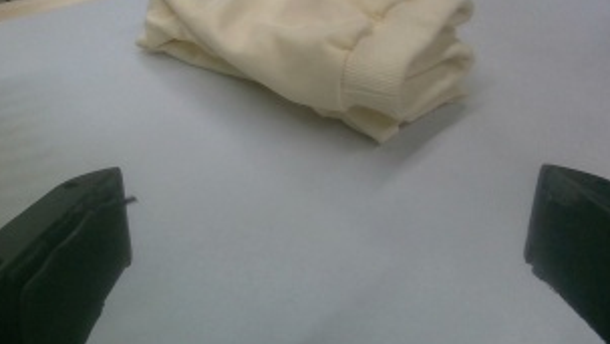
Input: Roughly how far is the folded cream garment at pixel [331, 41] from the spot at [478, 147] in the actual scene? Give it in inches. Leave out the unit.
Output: 4
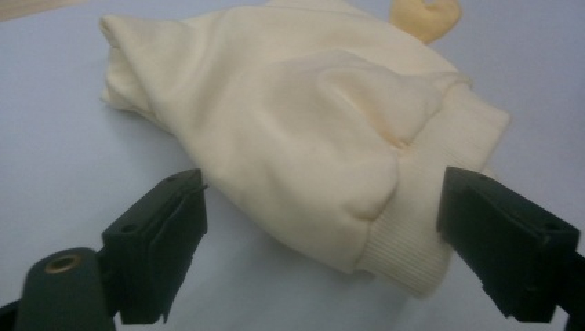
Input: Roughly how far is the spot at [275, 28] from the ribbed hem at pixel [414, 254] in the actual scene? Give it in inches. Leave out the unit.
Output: 6
